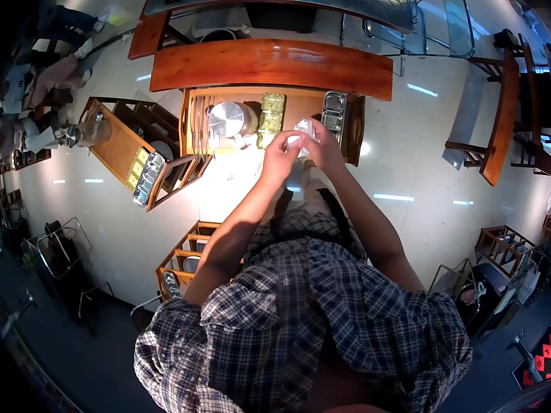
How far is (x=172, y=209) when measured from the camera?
4.924 feet

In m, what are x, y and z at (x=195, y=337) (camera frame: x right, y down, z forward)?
(-0.084, 0.135, 0.175)

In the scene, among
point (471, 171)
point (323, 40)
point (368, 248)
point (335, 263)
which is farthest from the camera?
point (471, 171)

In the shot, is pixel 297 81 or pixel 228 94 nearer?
pixel 228 94

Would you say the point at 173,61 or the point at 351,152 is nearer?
the point at 351,152

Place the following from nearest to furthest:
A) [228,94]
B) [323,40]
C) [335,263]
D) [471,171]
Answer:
[335,263], [228,94], [323,40], [471,171]

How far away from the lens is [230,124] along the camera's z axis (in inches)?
19.27

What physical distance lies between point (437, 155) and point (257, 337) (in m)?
1.844

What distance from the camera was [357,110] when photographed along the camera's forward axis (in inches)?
25.61

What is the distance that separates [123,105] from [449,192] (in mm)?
2652

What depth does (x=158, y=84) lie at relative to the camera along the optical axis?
0.835 meters

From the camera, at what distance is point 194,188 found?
1468mm

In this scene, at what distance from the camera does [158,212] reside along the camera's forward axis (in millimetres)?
1547

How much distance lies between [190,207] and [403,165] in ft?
5.426

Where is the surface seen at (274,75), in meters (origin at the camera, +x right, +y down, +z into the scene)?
(-0.013, -0.571, 0.797)

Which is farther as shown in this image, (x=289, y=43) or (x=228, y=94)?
(x=289, y=43)

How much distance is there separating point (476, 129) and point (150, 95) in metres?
2.765

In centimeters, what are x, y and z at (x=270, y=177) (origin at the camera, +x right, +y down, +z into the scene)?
(-0.9, -5.8, 41.5)

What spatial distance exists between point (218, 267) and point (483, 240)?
9.658 feet

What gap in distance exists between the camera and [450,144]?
127.5 centimetres

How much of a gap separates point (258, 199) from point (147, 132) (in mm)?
946

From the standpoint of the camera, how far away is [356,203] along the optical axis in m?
0.391

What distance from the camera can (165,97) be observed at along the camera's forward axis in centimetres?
125.4
